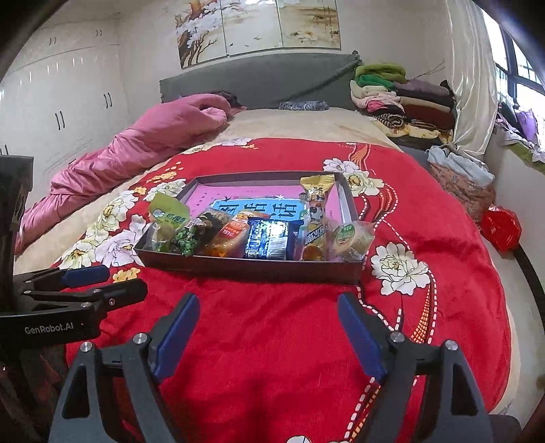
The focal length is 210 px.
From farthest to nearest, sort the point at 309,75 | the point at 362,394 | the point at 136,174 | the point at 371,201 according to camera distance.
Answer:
the point at 309,75, the point at 136,174, the point at 371,201, the point at 362,394

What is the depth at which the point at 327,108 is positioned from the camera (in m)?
1.488

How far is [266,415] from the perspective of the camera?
0.126 m

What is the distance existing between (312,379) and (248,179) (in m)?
0.360

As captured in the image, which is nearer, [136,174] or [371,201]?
[371,201]

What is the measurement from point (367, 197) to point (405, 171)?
0.198 m

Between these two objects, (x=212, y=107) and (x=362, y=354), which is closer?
(x=362, y=354)

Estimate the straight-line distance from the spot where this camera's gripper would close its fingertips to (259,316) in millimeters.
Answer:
85

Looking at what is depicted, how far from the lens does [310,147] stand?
58.3 cm

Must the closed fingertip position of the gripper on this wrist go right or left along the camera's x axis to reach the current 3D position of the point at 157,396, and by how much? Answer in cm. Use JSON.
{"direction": "left", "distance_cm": 3.7}

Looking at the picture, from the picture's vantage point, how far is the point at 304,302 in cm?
20.6

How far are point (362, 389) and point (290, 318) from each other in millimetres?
100

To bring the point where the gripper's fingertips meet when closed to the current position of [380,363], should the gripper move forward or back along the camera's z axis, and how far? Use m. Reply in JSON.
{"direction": "back", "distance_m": 0.068}

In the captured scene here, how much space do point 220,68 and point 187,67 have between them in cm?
48.6

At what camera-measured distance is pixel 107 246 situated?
0.305 meters

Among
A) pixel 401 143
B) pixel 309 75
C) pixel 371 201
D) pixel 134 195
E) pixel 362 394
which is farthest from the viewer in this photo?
pixel 309 75

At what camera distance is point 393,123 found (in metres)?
1.172

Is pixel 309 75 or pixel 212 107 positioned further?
pixel 309 75

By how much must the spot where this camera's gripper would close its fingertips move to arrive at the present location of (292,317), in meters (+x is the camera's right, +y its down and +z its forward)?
(0.021, 0.042, 0.068)

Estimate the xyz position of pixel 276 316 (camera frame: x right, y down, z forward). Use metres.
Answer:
(0.006, 0.078, 0.200)

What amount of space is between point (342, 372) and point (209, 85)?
2.422 m

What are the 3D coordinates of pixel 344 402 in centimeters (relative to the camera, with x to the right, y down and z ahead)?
(6.1, 13.5, 12.5)

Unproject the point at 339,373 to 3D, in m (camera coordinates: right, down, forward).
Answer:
(0.059, 0.116, 0.145)

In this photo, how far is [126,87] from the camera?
1752 mm

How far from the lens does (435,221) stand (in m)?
0.259

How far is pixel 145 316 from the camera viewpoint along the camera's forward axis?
0.204 meters

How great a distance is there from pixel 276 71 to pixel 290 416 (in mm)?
2288
